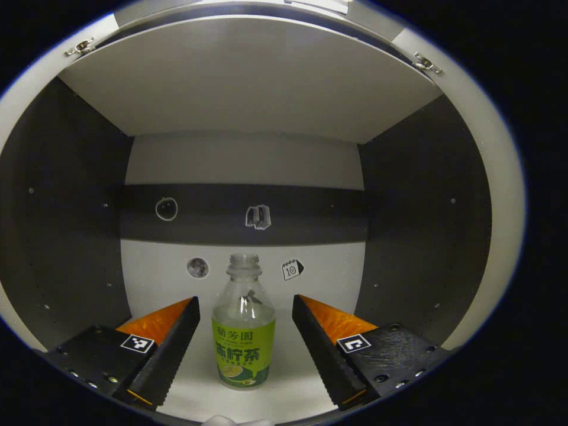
**how far apart the bottle at (243, 331) and the spot at (343, 251)
(Unit: centimetres) Answer in JSON.**
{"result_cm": 26.8}

**how far apart the spot at (291, 280) and the spot at (341, 168)
(Unit: centimetres) Answer in JSON.**
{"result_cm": 25.5}

**how far apart the spot at (160, 331) and the spot at (96, 155)
(Unit: centimetres) Answer in JSON.**
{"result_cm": 27.1}

**how far apart the spot at (333, 103) and the spot at (178, 113)
(Unit: centimetres) Answer in JSON.**
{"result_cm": 22.9}

